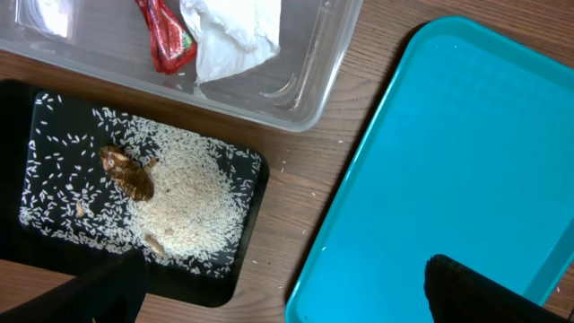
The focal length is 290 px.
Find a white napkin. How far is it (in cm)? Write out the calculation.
Position in the image: (231, 25)
Edge pixels: (196, 41), (278, 41)
Size in pixels = 278 − 196 = 82 px
Actual size ≈ 7.7 cm
Distance from the camera = focal length × actual size ÷ size in pixels = 290 × 7.7 ÷ 82 = 27.2 cm
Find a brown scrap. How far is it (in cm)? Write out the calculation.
Position in the image: (130, 176)
Edge pixels: (101, 147), (151, 197)
Size in pixels = √((151 − 101)² + (197 − 147)²) = 71 px
Actual size ≈ 7.3 cm
Distance from the camera = focal length × actual size ÷ size in pixels = 290 × 7.3 ÷ 71 = 29.8 cm
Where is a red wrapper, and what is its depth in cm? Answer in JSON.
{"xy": [174, 46], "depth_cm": 27.7}
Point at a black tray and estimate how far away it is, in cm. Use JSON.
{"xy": [40, 251], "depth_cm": 33.1}
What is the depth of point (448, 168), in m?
0.336
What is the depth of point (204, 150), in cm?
32.0
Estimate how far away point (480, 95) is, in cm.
32.0
